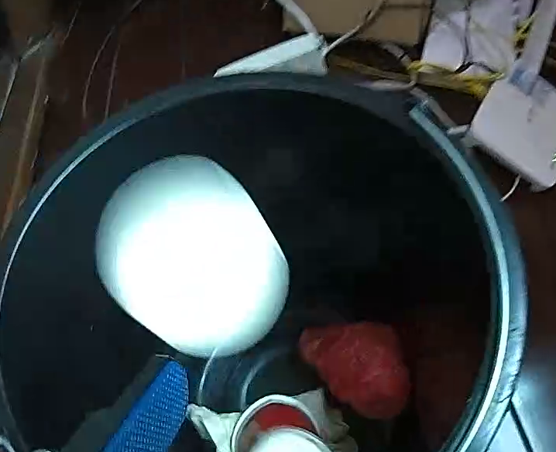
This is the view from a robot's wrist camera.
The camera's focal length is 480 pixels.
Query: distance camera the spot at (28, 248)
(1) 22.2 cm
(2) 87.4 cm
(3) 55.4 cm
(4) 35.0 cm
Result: 1
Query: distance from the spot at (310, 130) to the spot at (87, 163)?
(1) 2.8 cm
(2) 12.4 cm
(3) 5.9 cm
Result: 2
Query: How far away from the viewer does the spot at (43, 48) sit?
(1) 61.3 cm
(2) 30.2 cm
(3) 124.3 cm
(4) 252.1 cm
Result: 1
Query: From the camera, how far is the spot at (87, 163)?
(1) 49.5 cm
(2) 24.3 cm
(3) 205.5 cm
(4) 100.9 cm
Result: 2
